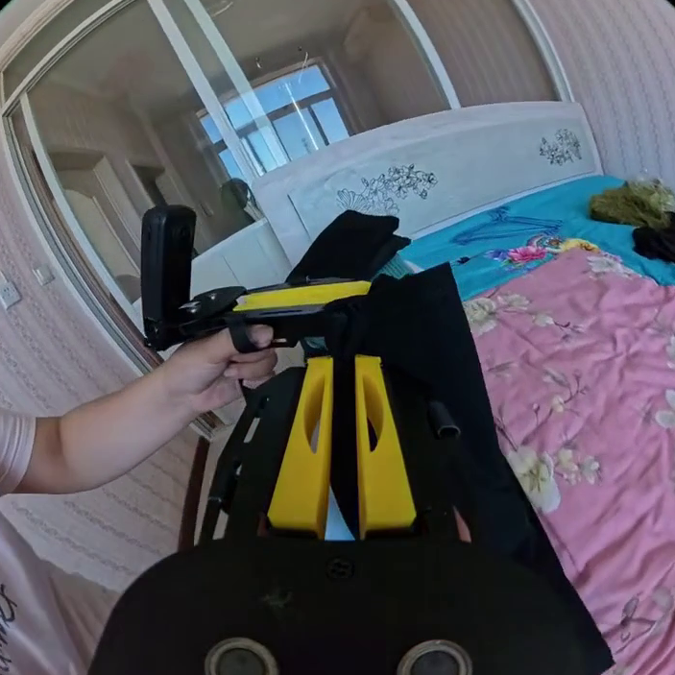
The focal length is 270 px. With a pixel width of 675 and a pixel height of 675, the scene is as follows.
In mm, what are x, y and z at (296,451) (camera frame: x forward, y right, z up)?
(74, -12, -34)

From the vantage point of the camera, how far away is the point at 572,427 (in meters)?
0.28

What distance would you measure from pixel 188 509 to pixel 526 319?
1582mm

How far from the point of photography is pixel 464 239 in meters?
0.93

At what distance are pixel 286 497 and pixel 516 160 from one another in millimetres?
1529

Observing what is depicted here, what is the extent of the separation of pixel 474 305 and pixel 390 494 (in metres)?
0.66

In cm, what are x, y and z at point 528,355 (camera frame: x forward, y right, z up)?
(42.7, 35.7, -2.9)

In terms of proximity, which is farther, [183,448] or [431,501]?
[183,448]

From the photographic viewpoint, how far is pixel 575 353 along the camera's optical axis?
37.1cm

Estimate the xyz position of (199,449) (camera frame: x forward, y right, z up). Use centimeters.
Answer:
(140.2, -83.7, -66.1)

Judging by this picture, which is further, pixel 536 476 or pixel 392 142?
pixel 392 142

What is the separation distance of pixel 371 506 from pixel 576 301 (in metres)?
0.66

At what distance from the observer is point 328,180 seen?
0.92 m

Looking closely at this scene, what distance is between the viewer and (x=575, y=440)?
27.0 cm

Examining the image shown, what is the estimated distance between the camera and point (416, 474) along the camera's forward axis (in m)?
0.07

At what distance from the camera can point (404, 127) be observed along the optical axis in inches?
34.30

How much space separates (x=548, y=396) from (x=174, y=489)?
1521 mm

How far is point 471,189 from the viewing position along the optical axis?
3.269ft

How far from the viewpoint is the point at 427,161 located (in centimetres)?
93.0

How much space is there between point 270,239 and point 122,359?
101.0cm

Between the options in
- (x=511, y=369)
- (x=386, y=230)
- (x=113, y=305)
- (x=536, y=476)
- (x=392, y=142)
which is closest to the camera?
(x=536, y=476)

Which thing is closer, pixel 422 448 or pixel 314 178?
pixel 422 448

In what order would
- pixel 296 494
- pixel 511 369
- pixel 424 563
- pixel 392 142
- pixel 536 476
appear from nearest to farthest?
pixel 424 563 → pixel 296 494 → pixel 536 476 → pixel 511 369 → pixel 392 142
